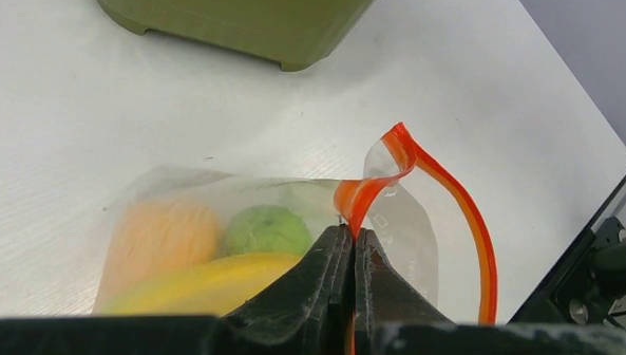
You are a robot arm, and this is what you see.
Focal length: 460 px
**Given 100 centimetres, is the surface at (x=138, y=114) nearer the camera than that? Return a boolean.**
True

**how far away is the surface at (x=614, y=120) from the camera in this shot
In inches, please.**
Close to 28.4 inches.

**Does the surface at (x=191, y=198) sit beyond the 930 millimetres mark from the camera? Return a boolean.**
False

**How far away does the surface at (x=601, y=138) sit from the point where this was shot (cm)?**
66.7 centimetres, roughly.

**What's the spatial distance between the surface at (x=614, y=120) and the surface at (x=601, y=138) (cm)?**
Estimated: 9.1 centimetres.

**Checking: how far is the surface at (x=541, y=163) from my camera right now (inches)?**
Roughly 23.2 inches.

